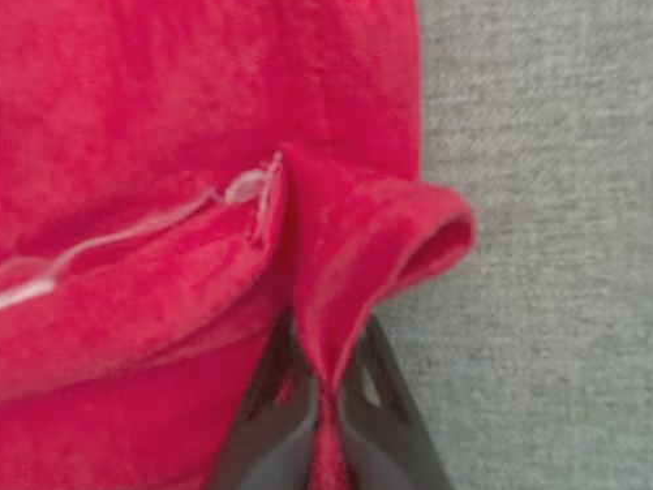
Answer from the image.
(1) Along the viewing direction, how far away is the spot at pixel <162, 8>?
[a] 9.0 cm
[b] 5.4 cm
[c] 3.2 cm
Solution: a
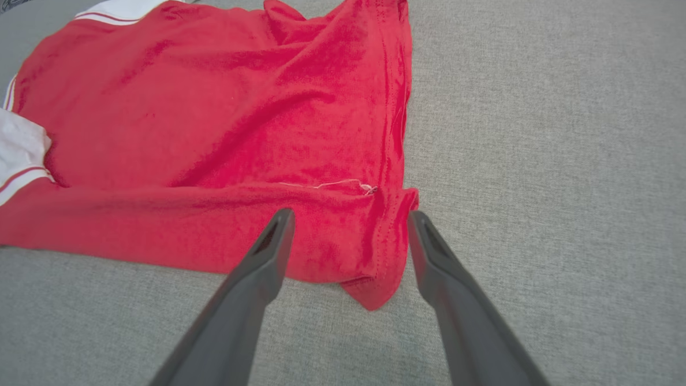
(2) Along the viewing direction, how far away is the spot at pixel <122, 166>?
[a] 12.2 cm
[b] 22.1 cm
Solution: b
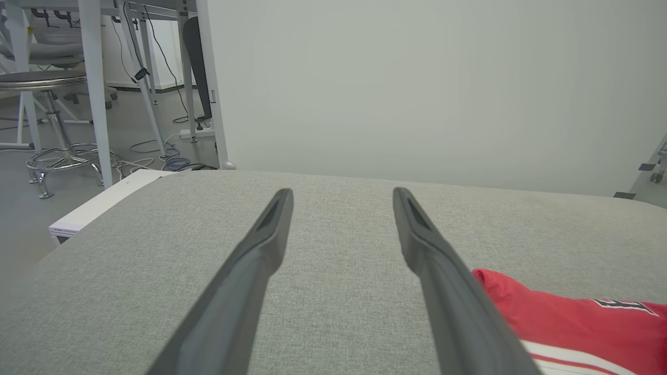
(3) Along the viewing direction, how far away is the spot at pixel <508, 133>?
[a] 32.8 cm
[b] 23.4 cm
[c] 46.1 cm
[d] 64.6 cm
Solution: d
